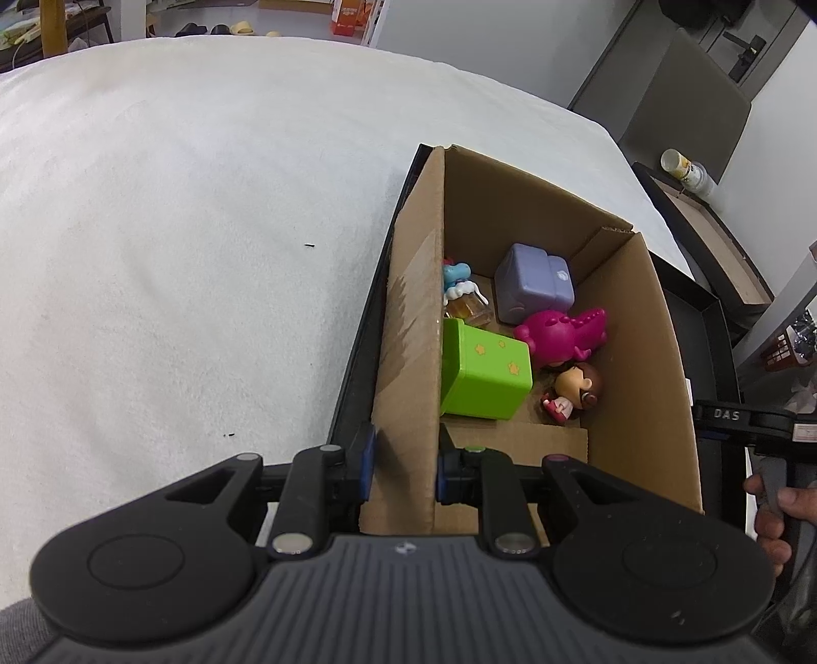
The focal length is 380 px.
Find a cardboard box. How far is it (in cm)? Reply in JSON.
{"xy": [469, 206], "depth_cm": 23.4}
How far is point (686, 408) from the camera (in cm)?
16.8
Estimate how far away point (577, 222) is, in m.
0.23
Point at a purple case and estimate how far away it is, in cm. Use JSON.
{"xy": [531, 282], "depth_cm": 23.8}
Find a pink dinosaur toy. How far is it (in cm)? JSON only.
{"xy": [554, 337], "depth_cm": 23.1}
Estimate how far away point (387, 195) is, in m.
0.32
